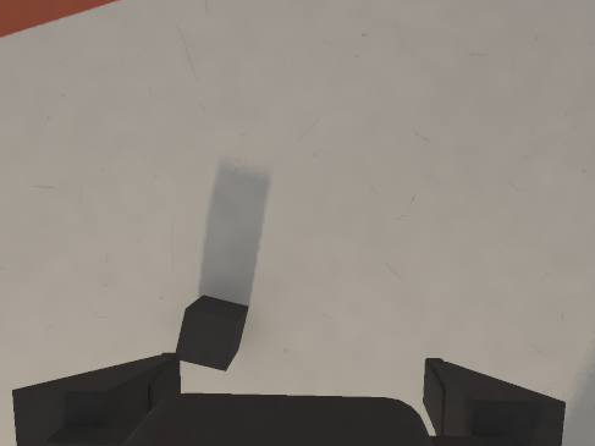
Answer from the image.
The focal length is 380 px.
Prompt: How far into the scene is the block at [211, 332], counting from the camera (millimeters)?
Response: About 209mm.

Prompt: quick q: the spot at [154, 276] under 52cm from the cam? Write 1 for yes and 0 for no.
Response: 1

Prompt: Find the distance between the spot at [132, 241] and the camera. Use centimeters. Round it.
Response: Depth: 24cm.

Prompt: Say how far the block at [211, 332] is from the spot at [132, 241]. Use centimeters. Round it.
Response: It's about 8cm.

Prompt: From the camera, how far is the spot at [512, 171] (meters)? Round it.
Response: It's roughly 0.22m from the lens.

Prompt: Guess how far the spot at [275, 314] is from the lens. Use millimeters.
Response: About 235mm from the camera.

